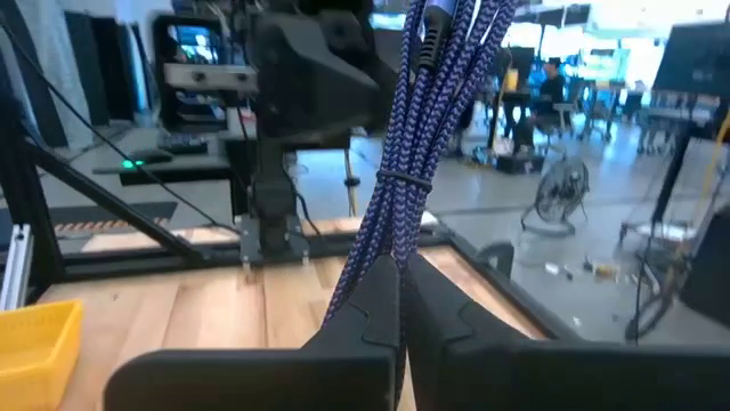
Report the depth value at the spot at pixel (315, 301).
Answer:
0.590 m
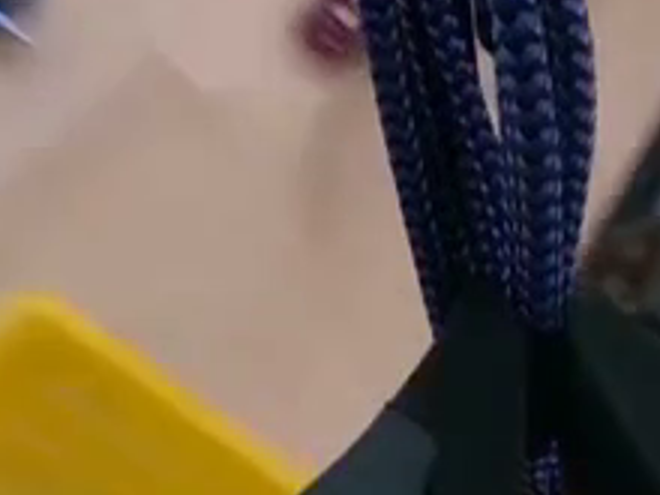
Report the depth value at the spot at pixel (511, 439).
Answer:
0.071 m
